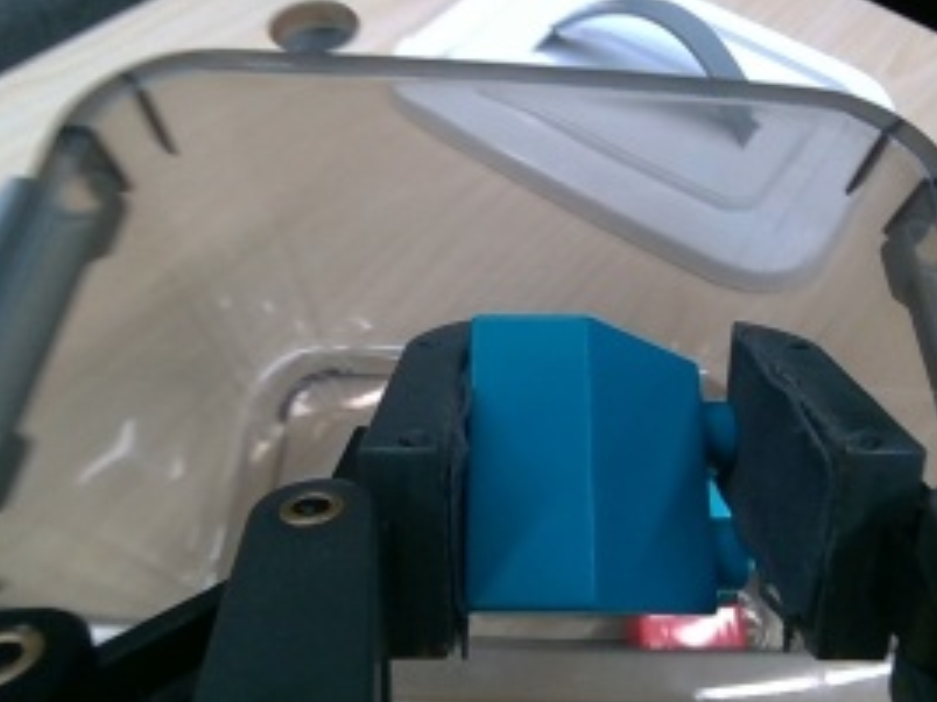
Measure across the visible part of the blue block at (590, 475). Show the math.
True span ~ 3.5 cm
Edges: (590, 319), (590, 612)
Span in the image = 612 - 319 = 293 px
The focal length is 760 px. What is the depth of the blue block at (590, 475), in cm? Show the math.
Distance = focal length * true span / span in the image = 760 * 3.5 / 293 = 9.1 cm
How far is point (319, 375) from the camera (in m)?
0.306
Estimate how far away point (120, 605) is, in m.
0.207
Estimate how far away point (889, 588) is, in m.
0.077
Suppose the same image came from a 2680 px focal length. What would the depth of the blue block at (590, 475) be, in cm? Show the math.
Distance = focal length * true span / span in the image = 2680 * 3.5 / 293 = 32.0 cm
